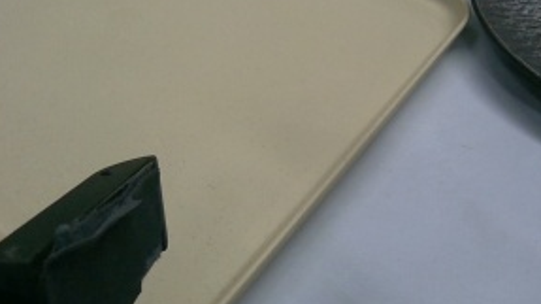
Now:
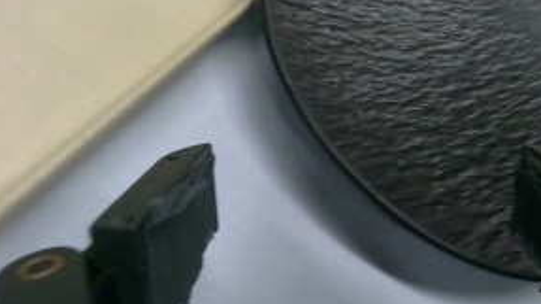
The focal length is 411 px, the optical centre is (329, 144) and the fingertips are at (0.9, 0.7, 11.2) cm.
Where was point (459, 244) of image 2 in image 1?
out of view
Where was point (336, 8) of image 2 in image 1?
[526, 15]
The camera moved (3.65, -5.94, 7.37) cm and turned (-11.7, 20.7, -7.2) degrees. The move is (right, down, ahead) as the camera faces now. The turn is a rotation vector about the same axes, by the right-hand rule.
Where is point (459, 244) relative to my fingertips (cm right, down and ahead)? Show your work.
In image 1: out of view, so can't triangulate
Estimated depth ≈ 13.6 cm
Right of the camera = (x - centre x) × depth / focal length = (459 - 329) × 13.6 / 411 = 4.3 cm
Down from the camera = (y - centre y) × depth / focal length = (244 - 144) × 13.6 / 411 = 3.3 cm
From the fingertips = (right, down, depth) - fingertips = (4.3, 3.3, 13.6) - (0.9, 0.7, 11.2) = (3.4, 2.6, 2.4) cm
Between the fingers? no
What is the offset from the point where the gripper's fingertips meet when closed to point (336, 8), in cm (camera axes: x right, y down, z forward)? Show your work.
In image 1: (526, 15)
Lens distortion: small
Corrected for the turn = (526, 15) rotated by (11.7, -20.7, 7.2) degrees = (391, -48)
Disparity in y = -48 - 8 = -56 px
Pixels from centre = -48 - 144 = -192 px
Depth = (focal length × move down - pixels from centre × move ahead) / disparity = (411 × (-5.94) - (-192) × 7.37) / (-56) = (-2441.34 - (-1415.04)) / (-56) = -1026.3 / (-56) = 18.3 cm
Right of the camera = (x - centre x) × depth / focal length = (336 - 329) × 18.3 / 411 = 0.3 cm
Down from the camera = (y - centre y) × depth / focal length = (8 - 144) × 18.3 / 411 = -6.1 cm
From the fingertips = (right, down, depth) - fingertips = (0.3, -6.1, 18.3) - (0.9, 0.7, 11.2) = (-0.6, -6.8, 7.1) cm
Between the fingers? no
